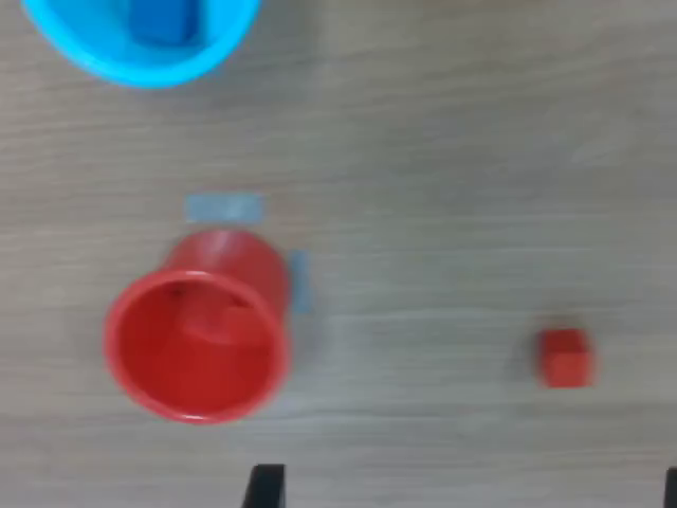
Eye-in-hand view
Along its longest axis, the small blue tape scrap at 238,209 measures 5 cm.
The range from the camera to the blue cup at 90,31 is 28 cm.
